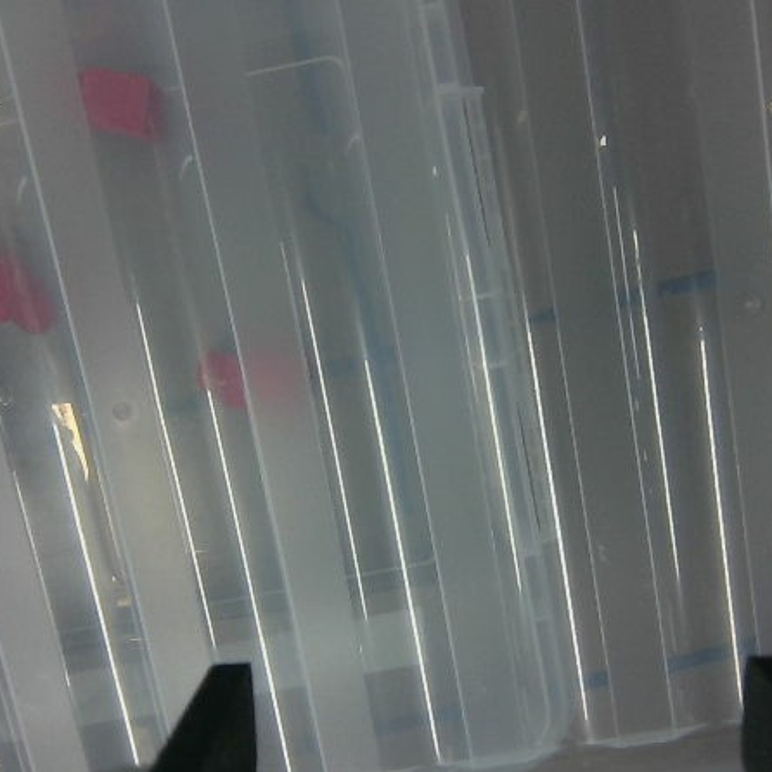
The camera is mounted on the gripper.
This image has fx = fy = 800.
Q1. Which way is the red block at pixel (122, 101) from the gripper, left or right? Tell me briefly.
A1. From what I can see, left.

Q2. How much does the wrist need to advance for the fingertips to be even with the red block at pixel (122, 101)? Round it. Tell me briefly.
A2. Still 17 cm.

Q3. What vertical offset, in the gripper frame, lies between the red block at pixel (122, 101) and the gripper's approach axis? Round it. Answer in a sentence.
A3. Offset is 16 cm up.

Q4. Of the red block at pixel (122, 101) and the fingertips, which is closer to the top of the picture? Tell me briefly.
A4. The red block at pixel (122, 101) is closer to the top edge than the fingertips.

